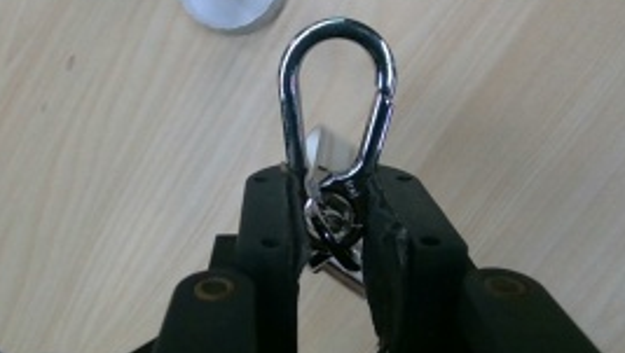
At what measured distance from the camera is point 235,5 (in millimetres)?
270

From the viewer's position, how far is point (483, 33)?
0.266 meters

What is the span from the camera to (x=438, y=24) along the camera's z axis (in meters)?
0.269

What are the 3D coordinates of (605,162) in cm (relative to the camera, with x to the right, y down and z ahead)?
(14.8, -0.7, 26.4)

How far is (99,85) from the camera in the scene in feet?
0.978

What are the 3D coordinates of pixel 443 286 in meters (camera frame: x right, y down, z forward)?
(0.019, 0.016, 0.077)

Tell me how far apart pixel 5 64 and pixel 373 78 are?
0.742 feet

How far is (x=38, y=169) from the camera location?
0.309 metres

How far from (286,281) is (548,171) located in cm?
23.1

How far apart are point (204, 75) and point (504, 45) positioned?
163 millimetres

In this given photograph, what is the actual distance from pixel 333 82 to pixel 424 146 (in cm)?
6.0

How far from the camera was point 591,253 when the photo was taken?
0.269 metres

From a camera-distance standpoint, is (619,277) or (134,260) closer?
(619,277)

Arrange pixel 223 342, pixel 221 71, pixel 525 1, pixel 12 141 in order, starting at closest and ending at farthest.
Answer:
pixel 223 342 → pixel 525 1 → pixel 221 71 → pixel 12 141

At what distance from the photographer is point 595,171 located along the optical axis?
265 mm

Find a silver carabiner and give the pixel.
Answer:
(338, 29)

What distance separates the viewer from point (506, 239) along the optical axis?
10.81 inches

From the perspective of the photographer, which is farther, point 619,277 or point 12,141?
point 12,141
